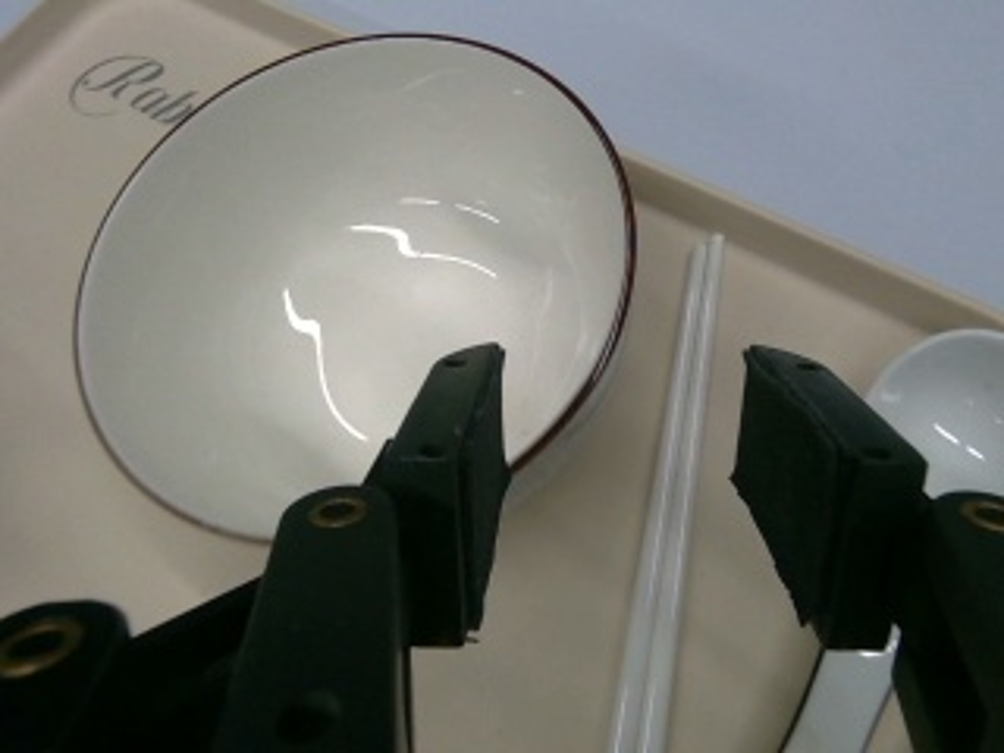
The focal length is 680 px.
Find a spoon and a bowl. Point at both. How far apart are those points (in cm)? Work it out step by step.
Spoon: pixel (967, 396), depth ≈ 15.6 cm
Bowl: pixel (371, 221), depth ≈ 18.3 cm
Gap across the image ≈ 15.2 cm
Depth gap = 18.3 − 15.6 = 2.7 cm
Distance = √(gap across the image² + depth gap²) = √(15.2² + 2.7²) = 15.4 cm
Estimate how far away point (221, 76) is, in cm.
24.9
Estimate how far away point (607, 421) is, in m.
0.184
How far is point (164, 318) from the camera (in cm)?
16.1
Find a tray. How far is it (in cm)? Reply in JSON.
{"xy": [29, 528], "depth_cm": 19.5}
